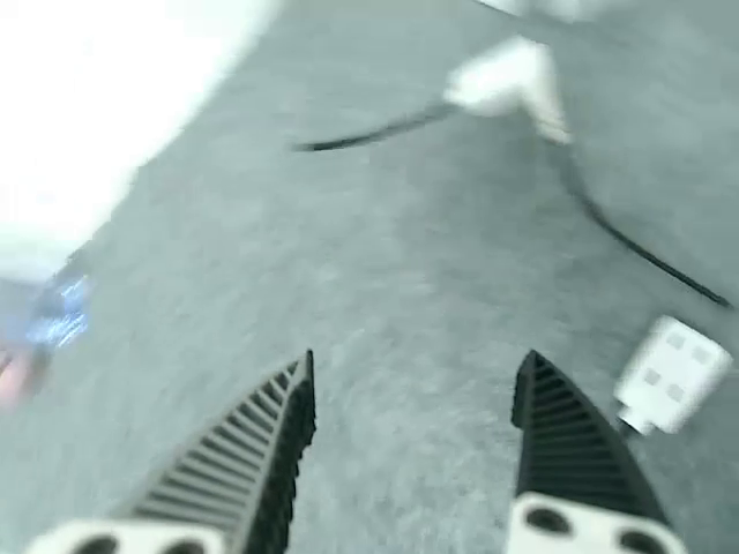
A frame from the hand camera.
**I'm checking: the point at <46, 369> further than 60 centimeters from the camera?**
no

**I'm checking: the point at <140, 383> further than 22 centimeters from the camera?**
yes

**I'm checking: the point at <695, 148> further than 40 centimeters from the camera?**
no

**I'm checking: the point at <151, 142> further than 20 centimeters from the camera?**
yes

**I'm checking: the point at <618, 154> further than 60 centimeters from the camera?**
no

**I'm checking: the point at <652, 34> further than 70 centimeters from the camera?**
no

